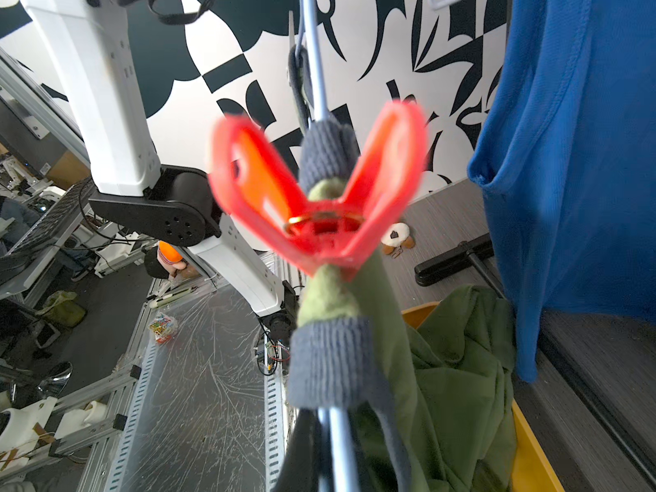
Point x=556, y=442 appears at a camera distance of 0.370 meters.
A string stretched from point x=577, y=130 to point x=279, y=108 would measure 0.553 meters.
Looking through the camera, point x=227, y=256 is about 0.427 meters away.
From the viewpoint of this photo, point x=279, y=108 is 0.628 meters away.
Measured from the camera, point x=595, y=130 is 0.218 meters away.
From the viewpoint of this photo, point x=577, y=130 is 0.220 meters away.
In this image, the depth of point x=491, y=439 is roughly 0.345 meters.
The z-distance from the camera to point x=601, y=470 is 0.339 meters.
